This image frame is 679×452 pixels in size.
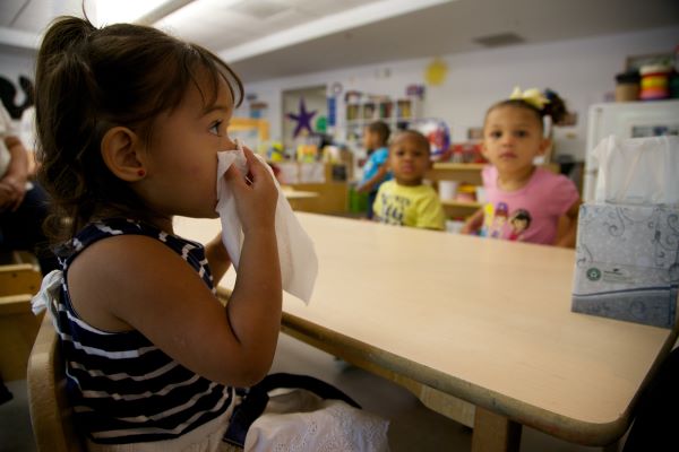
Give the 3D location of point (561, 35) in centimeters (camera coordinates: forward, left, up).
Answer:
(509, -271, 232)

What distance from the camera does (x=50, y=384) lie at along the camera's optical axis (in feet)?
1.35

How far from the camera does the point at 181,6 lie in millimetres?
1565

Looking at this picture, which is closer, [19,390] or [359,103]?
[19,390]

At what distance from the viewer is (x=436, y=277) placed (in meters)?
0.79

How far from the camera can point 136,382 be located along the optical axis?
0.49 metres

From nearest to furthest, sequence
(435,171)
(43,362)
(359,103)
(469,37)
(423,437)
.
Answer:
1. (43,362)
2. (423,437)
3. (435,171)
4. (469,37)
5. (359,103)

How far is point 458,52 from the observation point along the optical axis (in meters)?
6.07

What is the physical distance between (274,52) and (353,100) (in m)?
1.61

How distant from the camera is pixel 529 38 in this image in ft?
17.3

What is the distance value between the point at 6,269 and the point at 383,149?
2.22 m

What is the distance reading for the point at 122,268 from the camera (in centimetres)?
44

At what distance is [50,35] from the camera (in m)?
0.51

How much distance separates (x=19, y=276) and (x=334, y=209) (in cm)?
276

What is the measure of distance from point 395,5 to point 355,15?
55 centimetres

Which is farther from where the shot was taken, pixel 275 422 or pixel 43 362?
pixel 275 422

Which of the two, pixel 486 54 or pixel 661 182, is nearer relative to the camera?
pixel 661 182

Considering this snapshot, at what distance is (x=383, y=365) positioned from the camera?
481 mm

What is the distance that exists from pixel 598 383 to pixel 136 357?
498 mm

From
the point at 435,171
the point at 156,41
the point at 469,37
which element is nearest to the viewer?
the point at 156,41

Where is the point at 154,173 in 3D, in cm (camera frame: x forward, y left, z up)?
(50, 22, 6)

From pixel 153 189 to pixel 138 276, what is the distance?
13 centimetres

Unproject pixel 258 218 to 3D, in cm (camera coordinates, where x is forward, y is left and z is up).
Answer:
(51, 10, 1)
